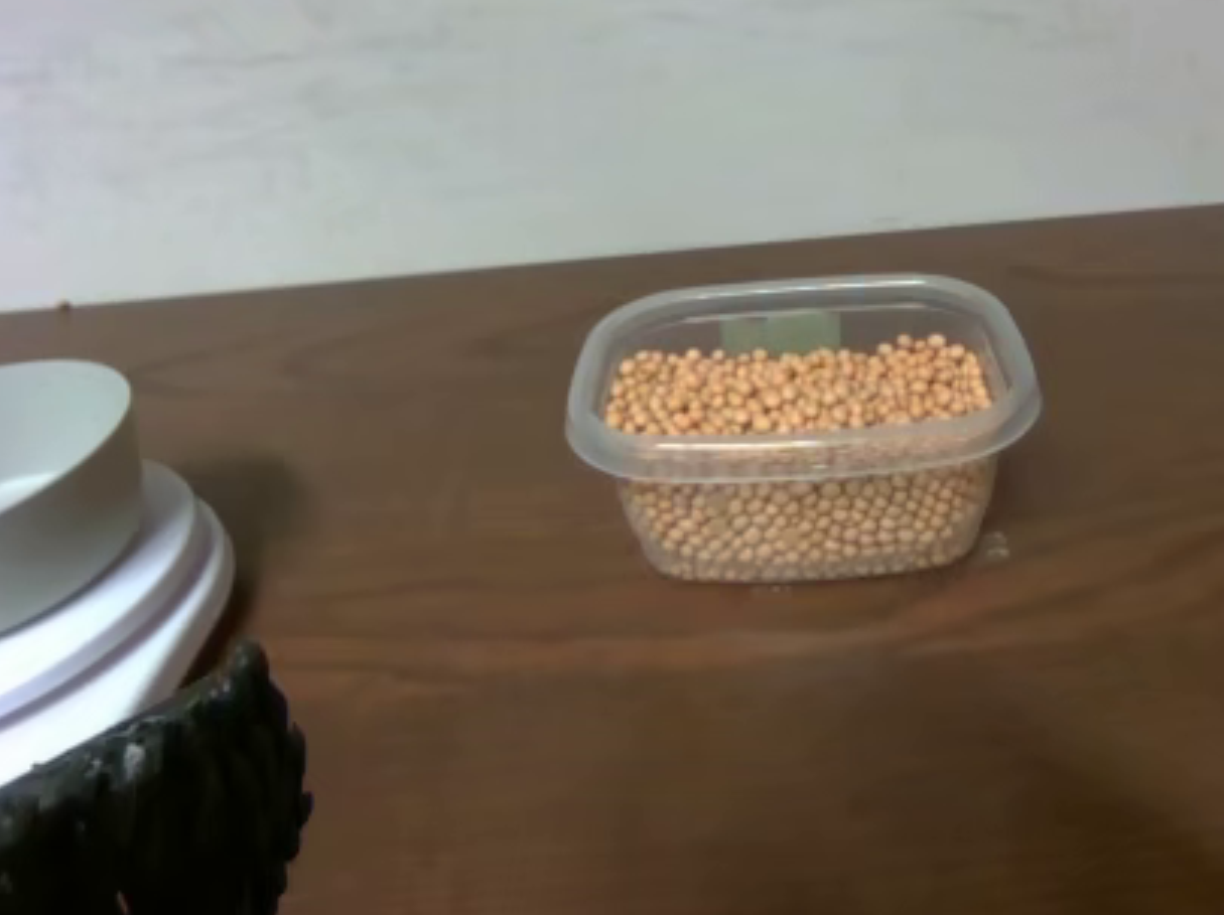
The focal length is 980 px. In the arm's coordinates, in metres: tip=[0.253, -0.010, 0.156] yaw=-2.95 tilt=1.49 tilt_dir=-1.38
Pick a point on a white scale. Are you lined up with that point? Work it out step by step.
White scale: pixel (10, 656)
Spot straight below the gripper: below the image
Gap right in the image ≈ -0.240 m
Gap up in the image ≈ 0.153 m
Image right, in the arm's axes = (cos(yaw), sin(yaw)) = (cos(-2.95), sin(-2.95)) = (-0.982, -0.190)
Image up, in the arm's axes = (-sin(yaw), cos(yaw)) = (0.190, -0.982)
Move = gap right · image right + gap up · image up = -0.240 · (-0.982, -0.190) + 0.153 · (0.190, -0.982) = (0.265, -0.105) m
Goal = tip + move = (0.253, -0.010) + (0.265, -0.105) = (0.518, -0.115) m
Distance to move = √(0.265² + (-0.105)²) = 0.285 m
Lined up (within 0.02 m)? 0.285 ≥ 0.02, so no
